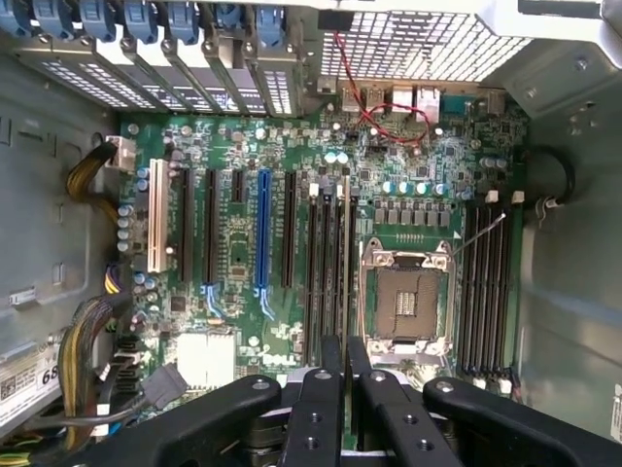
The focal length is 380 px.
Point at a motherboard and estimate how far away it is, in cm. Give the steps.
Position in the image: (273, 235)
Endpoints: (121, 258), (519, 233)
Apparent size = sqrt((519 - 121)^2 + (258 - 233)^2) = 399 px
True size: about 31.7 cm
Depth = focal length * true size / apparent size = 380 * 31.7 / 399 = 30.2 cm
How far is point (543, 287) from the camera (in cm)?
28.1
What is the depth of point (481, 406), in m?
0.092
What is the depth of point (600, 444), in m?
0.076
